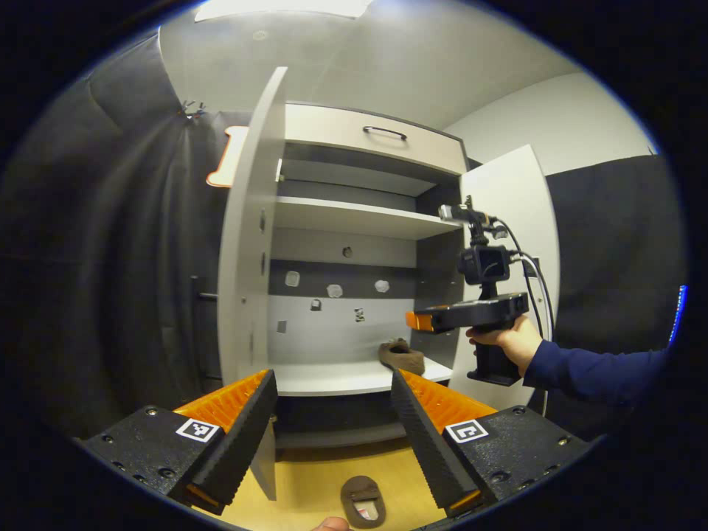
- Not the pixel distance, the real one: how far is the spot at <512, 209> from the shoe cabinet at pixel <372, 137>? [cm]
- 40.5 cm
- what is distance between the spot at <302, 312> and the spot at <351, 225>
[cm]
- 35.0 cm
- For this image, determine the depth of the shoe cabinet at pixel <372, 137>. [cm]
- 54.0 cm
- Does the spot at <234, 150> lie farther from the camera than the spot at <460, 133>?
- no
- distance from camera to the spot at <512, 209>? [cm]
- 43.8 cm
- Tell me the distance from the camera to the spot at <301, 192>. [cm]
- 77.3 cm
- How far away from the viewer does the spot at <302, 312> sit? [cm]
- 73.8 cm
